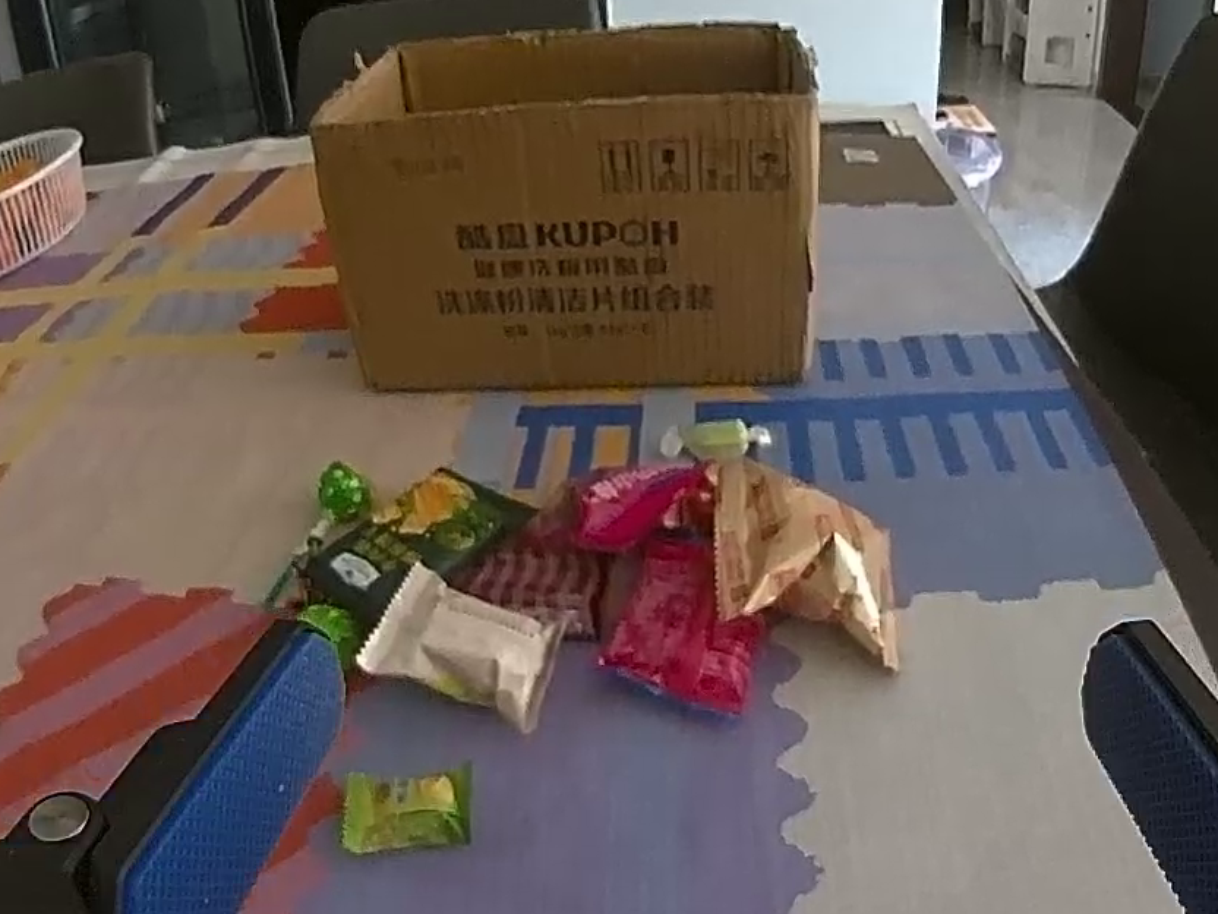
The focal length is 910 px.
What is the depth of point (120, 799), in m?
0.064
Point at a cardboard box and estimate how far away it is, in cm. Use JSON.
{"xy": [599, 204], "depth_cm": 39.1}
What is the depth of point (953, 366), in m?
0.459
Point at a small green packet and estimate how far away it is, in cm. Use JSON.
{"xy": [388, 812], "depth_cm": 24.1}
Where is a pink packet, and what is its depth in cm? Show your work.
Pixel: (672, 646)
Edges: (629, 595), (758, 649)
Span in the image = √((758 - 629)² + (649 - 595)²) = 140 px
True span ≈ 5.0 cm
Depth = focal length × true span / span in the image = 910 × 5.0 / 140 = 32.5 cm
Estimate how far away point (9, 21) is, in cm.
154.5
